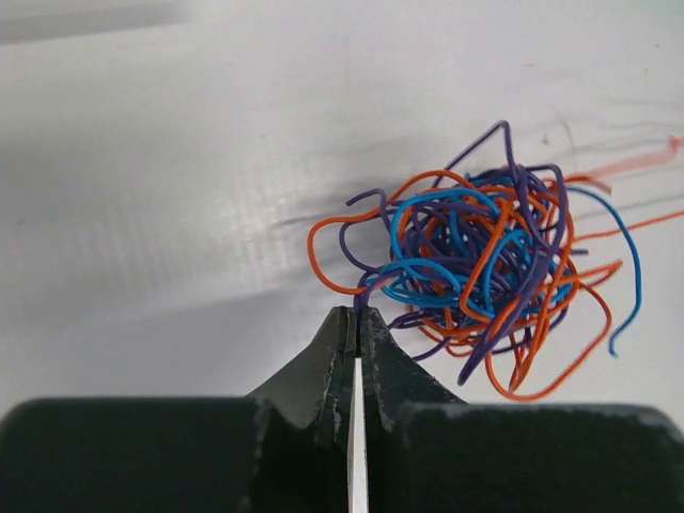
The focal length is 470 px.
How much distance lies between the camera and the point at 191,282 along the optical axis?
166 mm

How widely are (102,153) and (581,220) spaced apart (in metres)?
0.22

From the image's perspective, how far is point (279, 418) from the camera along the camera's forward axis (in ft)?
0.13

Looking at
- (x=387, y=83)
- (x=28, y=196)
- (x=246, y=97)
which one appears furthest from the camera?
(x=387, y=83)

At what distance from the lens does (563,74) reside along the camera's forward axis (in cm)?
22.5

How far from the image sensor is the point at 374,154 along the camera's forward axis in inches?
7.46

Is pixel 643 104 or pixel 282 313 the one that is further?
pixel 643 104

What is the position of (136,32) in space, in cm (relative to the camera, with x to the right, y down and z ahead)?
(-6.7, -7.3, 15.5)

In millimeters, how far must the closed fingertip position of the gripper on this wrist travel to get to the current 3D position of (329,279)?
39

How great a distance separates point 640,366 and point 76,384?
0.927 feet

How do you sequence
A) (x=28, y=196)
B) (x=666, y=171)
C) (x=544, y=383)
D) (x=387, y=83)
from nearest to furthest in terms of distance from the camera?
1. (x=28, y=196)
2. (x=387, y=83)
3. (x=544, y=383)
4. (x=666, y=171)

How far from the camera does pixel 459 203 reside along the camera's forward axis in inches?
6.50

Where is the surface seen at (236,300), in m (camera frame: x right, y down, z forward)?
(-0.038, 0.016, 0.172)

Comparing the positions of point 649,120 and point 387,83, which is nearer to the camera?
point 387,83

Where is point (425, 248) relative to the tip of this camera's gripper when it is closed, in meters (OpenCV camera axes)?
(0.025, -0.023, 0.020)

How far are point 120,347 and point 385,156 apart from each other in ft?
0.40

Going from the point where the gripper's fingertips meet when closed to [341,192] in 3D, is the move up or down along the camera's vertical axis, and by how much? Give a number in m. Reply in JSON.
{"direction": "up", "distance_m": 0.045}

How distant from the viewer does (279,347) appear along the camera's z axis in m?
0.18

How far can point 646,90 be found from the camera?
248 mm

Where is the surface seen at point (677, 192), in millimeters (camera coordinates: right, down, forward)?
(199, -38, 263)

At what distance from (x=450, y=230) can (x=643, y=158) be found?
16.1cm

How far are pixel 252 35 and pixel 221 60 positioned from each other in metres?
0.01

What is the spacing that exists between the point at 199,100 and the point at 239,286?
6.7 centimetres

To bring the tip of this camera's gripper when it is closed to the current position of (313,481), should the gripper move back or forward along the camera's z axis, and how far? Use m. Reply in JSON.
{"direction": "back", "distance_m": 0.095}

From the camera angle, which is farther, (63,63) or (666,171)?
(666,171)

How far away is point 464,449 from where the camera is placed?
0.102 feet

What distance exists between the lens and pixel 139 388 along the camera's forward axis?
0.16m
